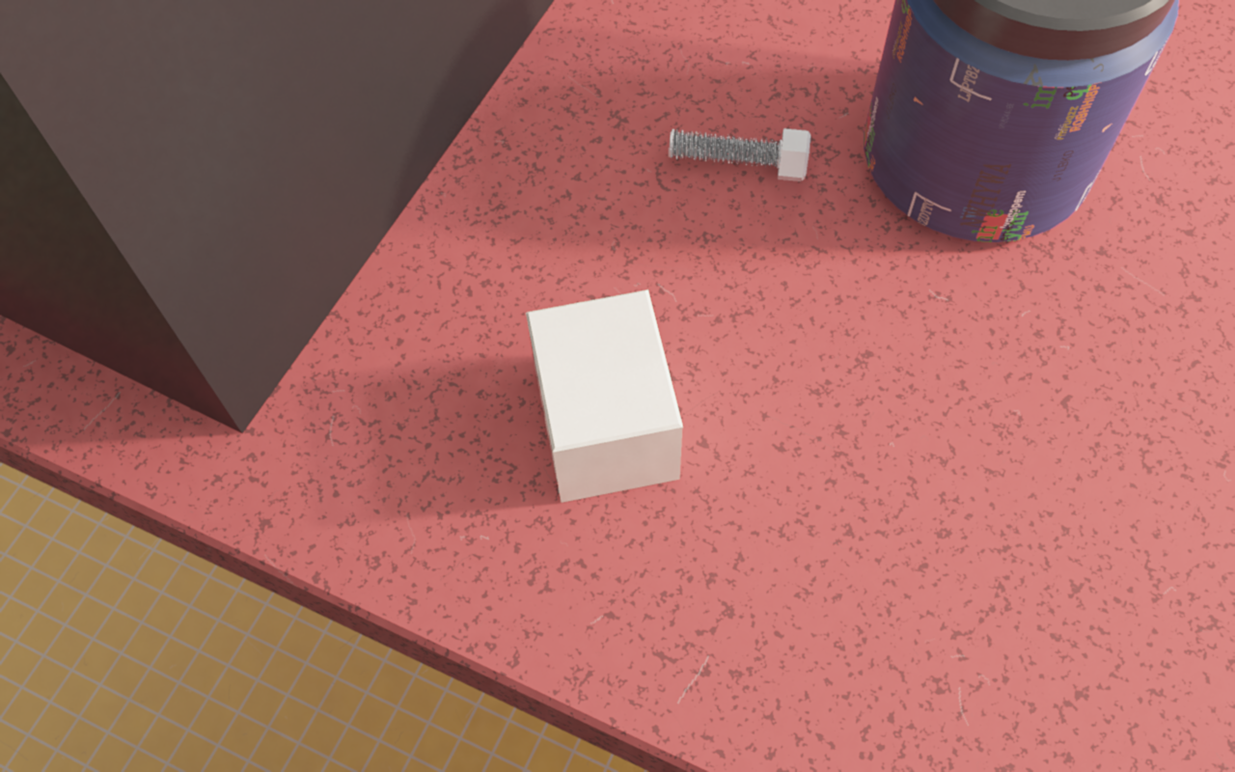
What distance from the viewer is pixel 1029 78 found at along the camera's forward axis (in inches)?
13.16

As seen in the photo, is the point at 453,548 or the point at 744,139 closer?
the point at 453,548

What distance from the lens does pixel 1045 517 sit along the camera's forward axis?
0.36 m

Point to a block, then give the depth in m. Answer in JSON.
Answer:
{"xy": [606, 396], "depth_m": 0.340}

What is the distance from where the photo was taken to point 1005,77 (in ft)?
1.10

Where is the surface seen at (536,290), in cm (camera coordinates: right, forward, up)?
(-2.6, 40.1, 3.1)

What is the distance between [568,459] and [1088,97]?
6.90 inches

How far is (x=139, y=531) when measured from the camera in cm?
115.2

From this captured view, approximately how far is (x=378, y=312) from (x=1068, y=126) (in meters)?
0.22

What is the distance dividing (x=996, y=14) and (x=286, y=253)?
0.685 feet

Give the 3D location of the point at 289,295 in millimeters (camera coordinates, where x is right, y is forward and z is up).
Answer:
(-99, 371, 27)

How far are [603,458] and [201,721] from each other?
0.85 metres

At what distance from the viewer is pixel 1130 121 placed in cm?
42.8

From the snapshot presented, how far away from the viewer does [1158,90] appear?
1.426 feet

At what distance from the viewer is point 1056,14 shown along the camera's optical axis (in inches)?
12.58

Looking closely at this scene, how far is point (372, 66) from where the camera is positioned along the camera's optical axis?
36.2cm

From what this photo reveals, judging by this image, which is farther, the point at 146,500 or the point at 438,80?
the point at 438,80

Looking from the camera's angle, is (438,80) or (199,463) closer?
(199,463)
